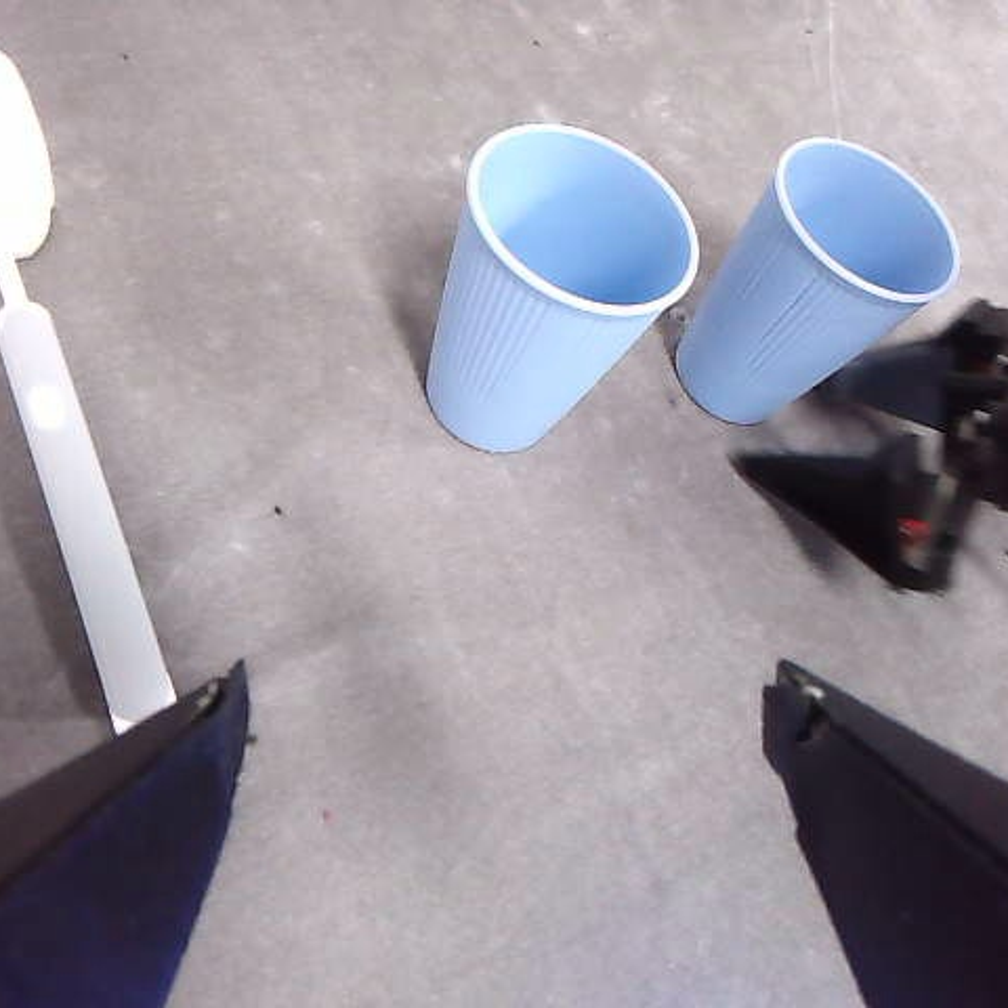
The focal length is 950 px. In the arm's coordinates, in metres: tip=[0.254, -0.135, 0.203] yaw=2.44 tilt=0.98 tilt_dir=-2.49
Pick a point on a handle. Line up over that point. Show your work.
Handle: at (137, 683)
Spot straight below the gripper: (314, 941)
Offset right in the image ≈ -0.064 m
Offset up in the image ≈ 0.066 m
Image right, in the arm's axes = (cos(yaw), sin(yaw)) = (cos(2.44), sin(2.44)) = (-0.764, 0.645)
Image up, in the arm's axes = (-sin(yaw), cos(yaw)) = (-0.645, -0.764)
Move = offset right · image right + offset up · image up = -0.064 · (-0.764, 0.645) + 0.066 · (-0.645, -0.764) = (0.006, -0.092) m
Goal = tip + move = (0.254, -0.135) + (0.006, -0.092) = (0.260, -0.227) m
Length of the move = √(0.006² + (-0.092)²) = 0.092 m
Lined up already (within 0.02 m)? 0.092 ≥ 0.02, so no
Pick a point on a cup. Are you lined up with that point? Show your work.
Cup: at (574, 250)
Spot straight below the gripper: (314, 941)
Offset right in the image ≈ 0.065 m
Offset up in the image ≈ 0.244 m
Image right, in the arm's axes = (cos(yaw), sin(yaw)) = (cos(2.44), sin(2.44)) = (-0.764, 0.645)
Image up, in the arm's axes = (-sin(yaw), cos(yaw)) = (-0.645, -0.764)
Move = offset right · image right + offset up · image up = 0.065 · (-0.764, 0.645) + 0.244 · (-0.645, -0.764) = (-0.207, -0.144) m
Goal = tip + move = (0.254, -0.135) + (-0.207, -0.144) = (0.047, -0.279) m
Length of the move = √((-0.207)² + (-0.144)²) = 0.252 m
Lined up (within 0.02 m)? 0.252 ≥ 0.02, so no
